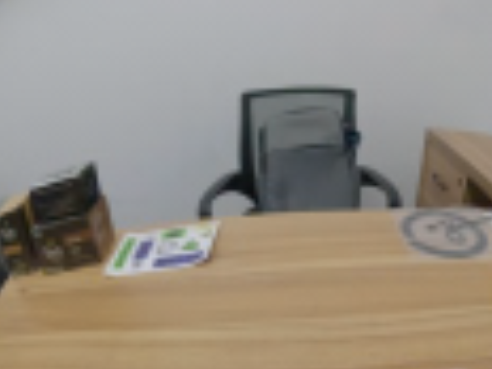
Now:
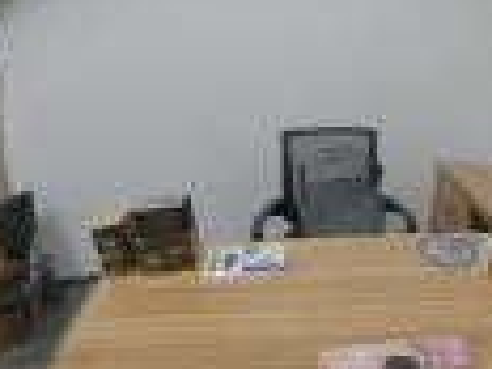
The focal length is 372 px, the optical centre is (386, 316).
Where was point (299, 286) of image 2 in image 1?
[224, 285]
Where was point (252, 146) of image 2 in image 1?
[212, 114]
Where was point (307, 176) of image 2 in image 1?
[268, 142]
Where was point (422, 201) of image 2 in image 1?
[407, 174]
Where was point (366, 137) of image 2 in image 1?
[342, 98]
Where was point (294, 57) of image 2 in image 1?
[264, 13]
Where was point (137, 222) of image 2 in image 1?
[33, 205]
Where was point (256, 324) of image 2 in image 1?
[154, 349]
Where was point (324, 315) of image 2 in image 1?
[254, 335]
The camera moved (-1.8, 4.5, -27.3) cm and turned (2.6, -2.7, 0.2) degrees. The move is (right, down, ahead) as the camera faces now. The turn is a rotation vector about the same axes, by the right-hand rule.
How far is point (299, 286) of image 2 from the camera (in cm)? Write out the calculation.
In image 1: (224, 285)
Lens distortion: too large to triangulate
Estimated depth ≈ 77.1 cm
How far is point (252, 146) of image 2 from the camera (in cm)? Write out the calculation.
In image 1: (212, 114)
Lens distortion: too large to triangulate
Estimated depth ≈ 169.5 cm
